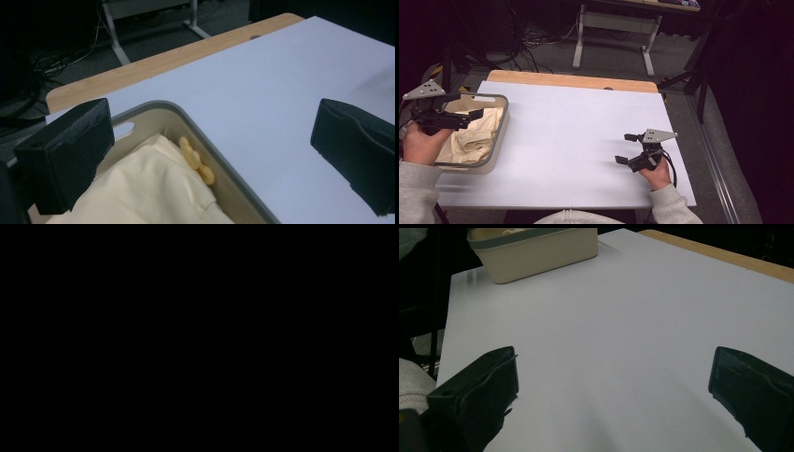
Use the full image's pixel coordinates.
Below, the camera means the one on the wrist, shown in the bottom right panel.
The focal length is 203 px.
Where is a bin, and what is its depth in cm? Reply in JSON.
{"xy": [534, 251], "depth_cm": 40.0}
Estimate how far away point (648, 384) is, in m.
0.206
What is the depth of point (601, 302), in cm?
32.9
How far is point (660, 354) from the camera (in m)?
0.233
